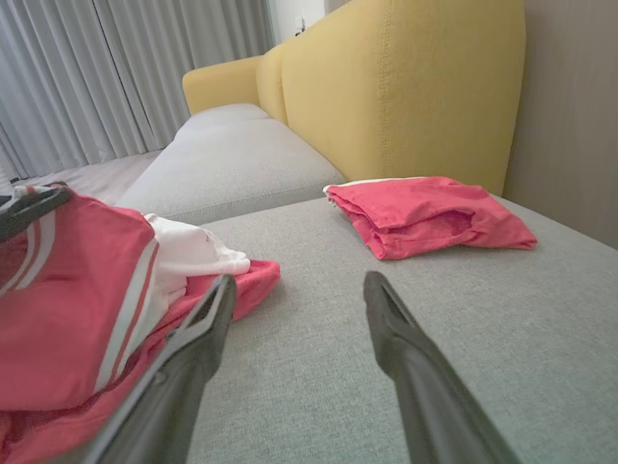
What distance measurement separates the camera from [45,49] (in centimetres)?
291.9

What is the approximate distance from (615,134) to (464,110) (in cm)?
23.2

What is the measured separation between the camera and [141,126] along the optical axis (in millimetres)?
3383

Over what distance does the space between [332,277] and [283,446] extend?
0.152 metres

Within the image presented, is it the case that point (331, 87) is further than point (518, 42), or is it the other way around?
point (331, 87)

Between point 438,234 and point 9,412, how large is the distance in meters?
0.339

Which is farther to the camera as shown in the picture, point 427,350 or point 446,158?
point 446,158

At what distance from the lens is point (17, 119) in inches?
120.41

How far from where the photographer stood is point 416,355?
75 millimetres

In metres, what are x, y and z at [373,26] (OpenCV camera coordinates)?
(0.111, -0.354, 0.576)

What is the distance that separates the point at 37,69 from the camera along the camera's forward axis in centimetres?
295.6

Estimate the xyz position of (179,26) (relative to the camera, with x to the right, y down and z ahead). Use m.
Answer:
(-1.263, -1.992, 3.143)

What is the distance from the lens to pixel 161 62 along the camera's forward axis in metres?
3.213

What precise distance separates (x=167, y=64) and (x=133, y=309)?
375.1cm

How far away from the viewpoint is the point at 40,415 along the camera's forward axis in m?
0.160

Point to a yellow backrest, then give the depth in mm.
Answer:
(398, 84), 576 mm

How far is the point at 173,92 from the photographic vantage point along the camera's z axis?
3340 millimetres

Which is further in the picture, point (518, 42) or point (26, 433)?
point (518, 42)
